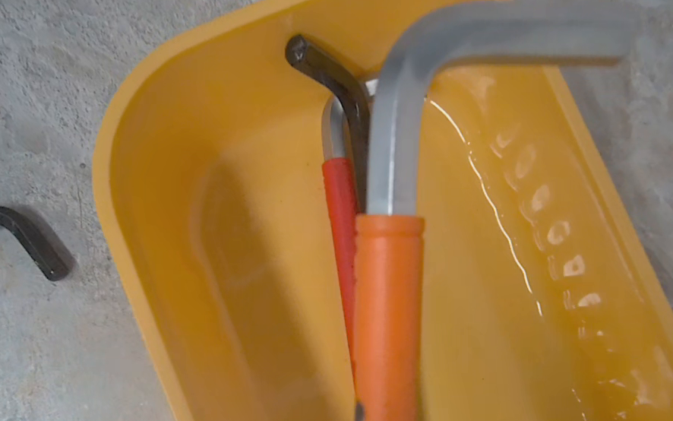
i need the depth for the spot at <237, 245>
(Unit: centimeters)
23.9cm
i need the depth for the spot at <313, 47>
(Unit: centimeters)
20.9cm
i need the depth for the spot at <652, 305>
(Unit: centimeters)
16.7cm
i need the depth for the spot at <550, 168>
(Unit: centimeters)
20.1cm
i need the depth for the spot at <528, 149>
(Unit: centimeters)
21.2cm
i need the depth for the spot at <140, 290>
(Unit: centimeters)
17.0cm
